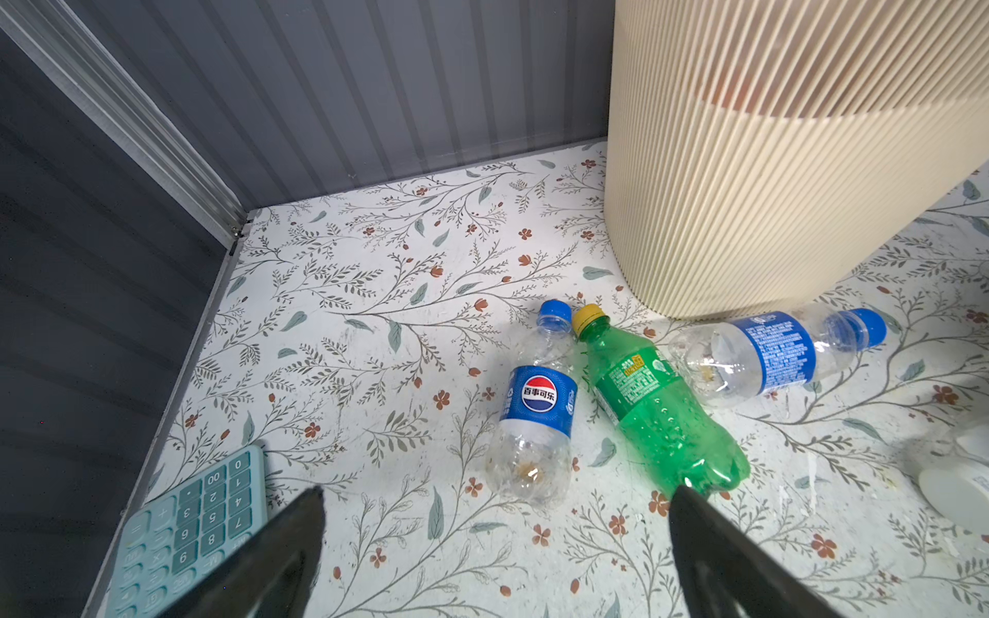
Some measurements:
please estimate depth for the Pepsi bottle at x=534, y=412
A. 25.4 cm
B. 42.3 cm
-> A
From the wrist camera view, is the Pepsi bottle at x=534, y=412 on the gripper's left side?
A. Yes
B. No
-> B
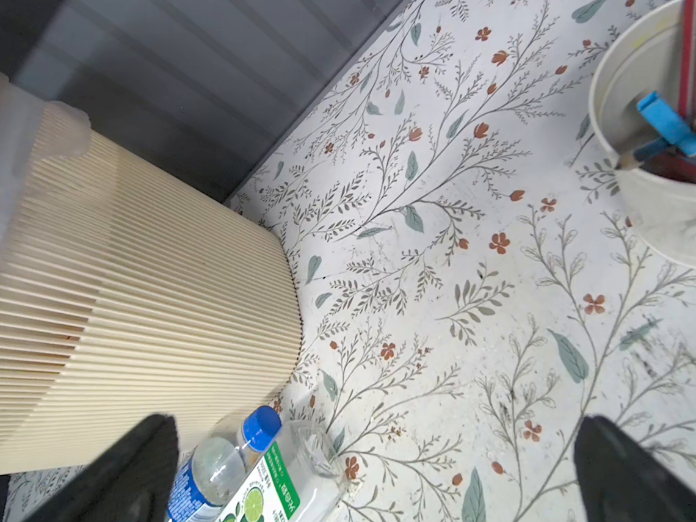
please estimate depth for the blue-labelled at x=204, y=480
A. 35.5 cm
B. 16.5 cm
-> A
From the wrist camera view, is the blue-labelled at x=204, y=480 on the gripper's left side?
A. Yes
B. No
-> A
